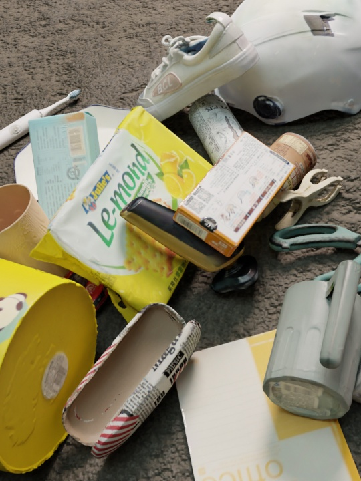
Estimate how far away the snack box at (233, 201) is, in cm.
68.4
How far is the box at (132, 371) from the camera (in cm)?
60.3
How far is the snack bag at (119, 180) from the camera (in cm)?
72.7
